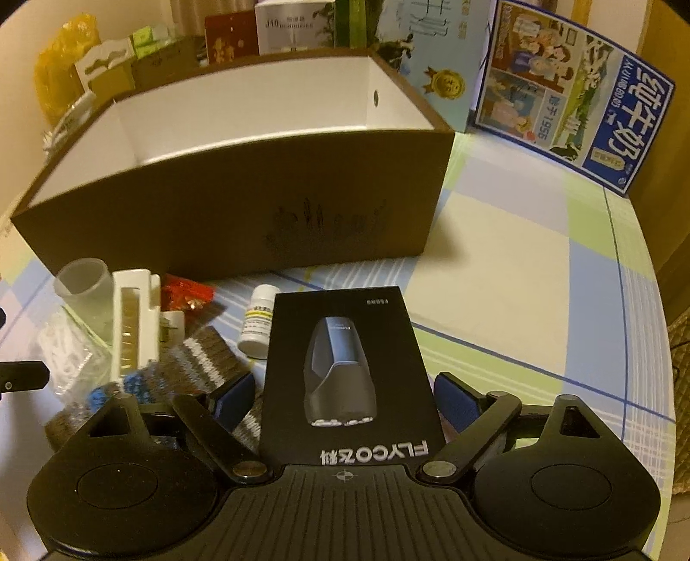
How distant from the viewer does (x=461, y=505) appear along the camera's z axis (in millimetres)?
46

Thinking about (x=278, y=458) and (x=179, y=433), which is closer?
(x=179, y=433)

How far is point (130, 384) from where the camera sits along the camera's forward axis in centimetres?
15.2

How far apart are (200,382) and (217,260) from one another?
0.346 ft

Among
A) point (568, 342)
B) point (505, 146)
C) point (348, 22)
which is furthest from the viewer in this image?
point (505, 146)

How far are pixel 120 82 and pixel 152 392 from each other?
3.820ft

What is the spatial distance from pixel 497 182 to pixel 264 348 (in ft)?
1.051

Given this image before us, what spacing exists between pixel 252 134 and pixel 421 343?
0.346m

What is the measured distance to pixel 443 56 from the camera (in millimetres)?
322

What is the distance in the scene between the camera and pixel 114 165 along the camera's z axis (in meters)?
0.306

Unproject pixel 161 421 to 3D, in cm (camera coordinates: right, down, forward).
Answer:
(-5.3, 3.5, 7.7)

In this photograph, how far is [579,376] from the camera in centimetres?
20.4

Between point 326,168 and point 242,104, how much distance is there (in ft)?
0.853

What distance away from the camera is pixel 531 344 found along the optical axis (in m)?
0.222

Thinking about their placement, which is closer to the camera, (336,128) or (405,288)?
(405,288)

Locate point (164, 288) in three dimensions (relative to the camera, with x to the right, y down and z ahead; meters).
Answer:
(-0.138, -0.007, 0.219)

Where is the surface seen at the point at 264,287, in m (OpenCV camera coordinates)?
(-0.057, -0.008, 0.225)

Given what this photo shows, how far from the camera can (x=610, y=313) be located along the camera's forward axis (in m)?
0.235

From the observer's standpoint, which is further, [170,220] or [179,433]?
[170,220]

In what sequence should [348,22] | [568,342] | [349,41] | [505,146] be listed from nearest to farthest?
[568,342] → [348,22] → [349,41] → [505,146]

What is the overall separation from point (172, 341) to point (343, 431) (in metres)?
0.136

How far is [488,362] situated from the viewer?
0.215 meters

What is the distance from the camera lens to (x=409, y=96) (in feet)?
0.740
